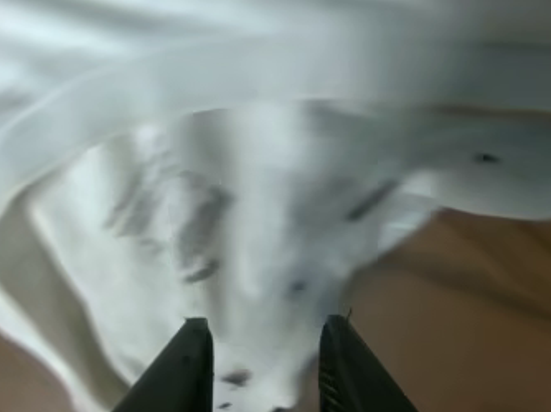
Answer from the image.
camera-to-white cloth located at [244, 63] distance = 147 millimetres
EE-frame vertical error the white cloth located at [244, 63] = up: 35 millimetres
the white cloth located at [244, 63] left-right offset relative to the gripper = left: 7 millimetres
